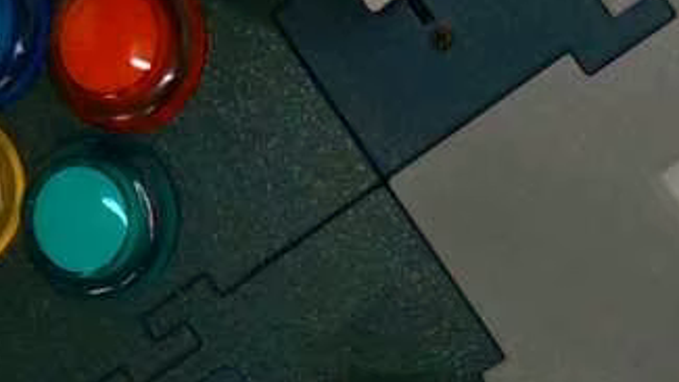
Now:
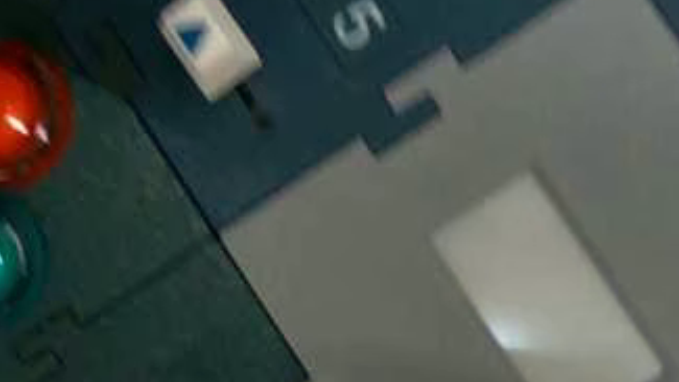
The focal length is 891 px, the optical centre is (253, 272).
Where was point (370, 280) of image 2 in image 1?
[581, 233]
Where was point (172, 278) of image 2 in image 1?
[329, 236]
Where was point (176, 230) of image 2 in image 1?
[335, 176]
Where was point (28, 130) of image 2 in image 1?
[155, 64]
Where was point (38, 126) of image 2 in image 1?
[168, 58]
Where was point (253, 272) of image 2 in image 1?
[432, 227]
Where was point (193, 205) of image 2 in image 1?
[355, 145]
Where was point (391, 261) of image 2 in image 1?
[609, 209]
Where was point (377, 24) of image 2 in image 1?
out of view
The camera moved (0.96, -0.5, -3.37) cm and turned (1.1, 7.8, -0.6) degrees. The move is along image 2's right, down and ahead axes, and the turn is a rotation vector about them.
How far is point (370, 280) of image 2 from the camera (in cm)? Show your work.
Same point in image 1: (581, 233)
Lens distortion: small
Without the rotation = (581, 233) rotated by (-1.1, -7.8, 0.6) degrees = (449, 254)
Shift in x = 449 - 370 = 79 px
Pixels from centre = 449 - 253 = 196 px
Depth = (focal length * move right - pixels from centre * move ahead) / shift = (891 * 0.96 - 196 * (-3.37)) / 79 = (855.36 - (-660.52)) / 79 = 1515.88 / 79 = 19.2 cm
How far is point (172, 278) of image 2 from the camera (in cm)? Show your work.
Same point in image 1: (329, 236)
Lens distortion: small
Without the rotation = (329, 236) rotated by (-1.1, -7.8, 0.6) degrees = (208, 253)
Shift in x = 208 - 172 = 36 px
Pixels from centre = 208 - 253 = -45 px
Depth = (focal length * move right - pixels from centre * move ahead) / shift = (891 * 0.96 - (-45) * (-3.37)) / 36 = (855.36 - 151.65) / 36 = 703.71 / 36 = 19.5 cm
